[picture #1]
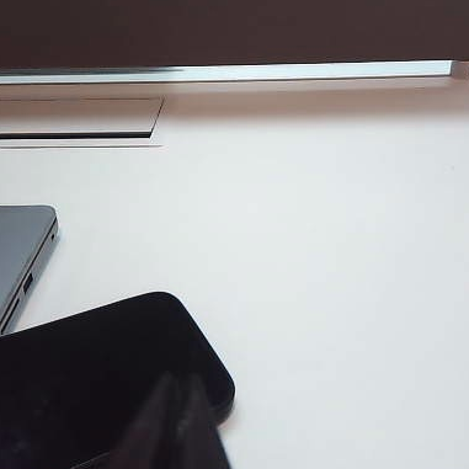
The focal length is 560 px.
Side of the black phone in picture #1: left.
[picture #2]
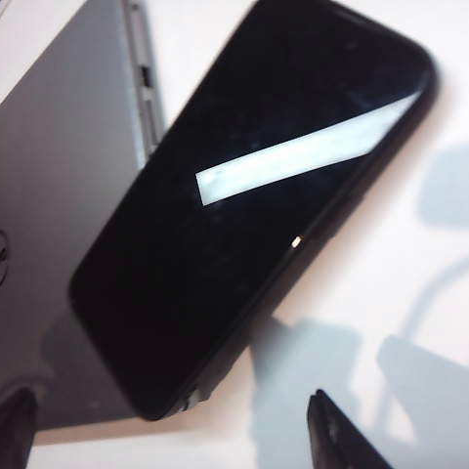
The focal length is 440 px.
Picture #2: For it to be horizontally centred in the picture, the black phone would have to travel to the left.
